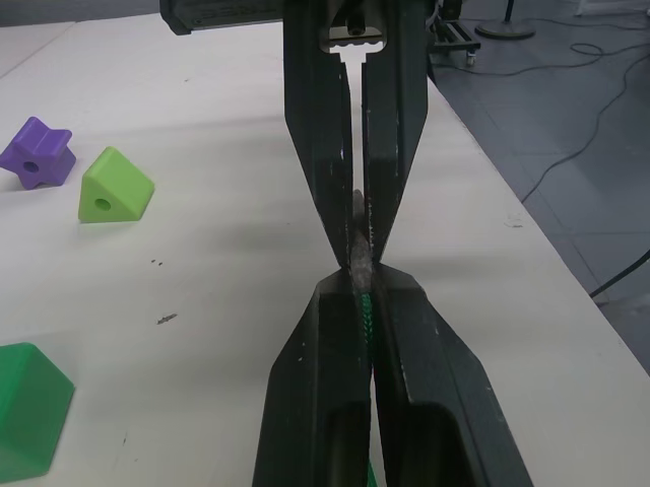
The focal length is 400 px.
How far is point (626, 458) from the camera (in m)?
0.111
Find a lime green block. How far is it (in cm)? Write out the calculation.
Pixel: (113, 187)
Endpoints: (116, 148), (116, 221)
Span in the image = 221 − 148 = 73 px
Real span ≈ 3.9 cm
Depth = focal length × real span ÷ span in the image = 400 × 3.9 ÷ 73 = 21.4 cm
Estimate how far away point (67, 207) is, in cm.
22.1
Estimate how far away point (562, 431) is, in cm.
11.8
